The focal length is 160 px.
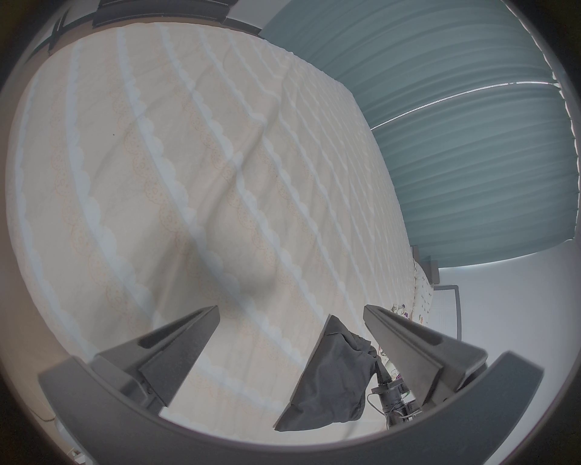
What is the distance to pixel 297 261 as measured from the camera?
21.5 cm

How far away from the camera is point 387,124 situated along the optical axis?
1.02 m

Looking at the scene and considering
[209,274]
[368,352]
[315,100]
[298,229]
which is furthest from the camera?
[315,100]

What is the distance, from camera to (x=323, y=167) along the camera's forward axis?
305 millimetres

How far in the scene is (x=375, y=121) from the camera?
3.467ft

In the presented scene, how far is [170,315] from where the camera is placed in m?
0.10

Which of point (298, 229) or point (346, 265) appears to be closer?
point (298, 229)

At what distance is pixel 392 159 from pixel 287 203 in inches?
57.35

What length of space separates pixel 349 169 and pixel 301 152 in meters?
0.21

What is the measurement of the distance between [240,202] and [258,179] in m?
0.04

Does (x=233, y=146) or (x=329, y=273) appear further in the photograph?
(x=329, y=273)

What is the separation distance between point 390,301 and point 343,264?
422 millimetres

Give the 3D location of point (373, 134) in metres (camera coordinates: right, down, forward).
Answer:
(0.744, -0.858, 1.132)

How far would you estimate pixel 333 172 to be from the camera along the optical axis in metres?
0.33

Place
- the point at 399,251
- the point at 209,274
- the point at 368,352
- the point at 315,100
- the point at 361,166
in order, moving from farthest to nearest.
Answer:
1. the point at 399,251
2. the point at 361,166
3. the point at 315,100
4. the point at 368,352
5. the point at 209,274

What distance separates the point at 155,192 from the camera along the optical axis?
0.11 meters

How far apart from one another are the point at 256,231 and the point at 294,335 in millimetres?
149

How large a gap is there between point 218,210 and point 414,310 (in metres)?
1.36

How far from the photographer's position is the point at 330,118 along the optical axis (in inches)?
15.83

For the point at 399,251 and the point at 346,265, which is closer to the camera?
the point at 346,265

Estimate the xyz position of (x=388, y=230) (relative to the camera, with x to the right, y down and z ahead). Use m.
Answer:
(0.425, -0.007, 0.606)

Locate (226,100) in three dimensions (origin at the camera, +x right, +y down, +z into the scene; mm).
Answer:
(-86, -184, 169)

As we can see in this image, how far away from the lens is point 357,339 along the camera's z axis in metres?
0.28
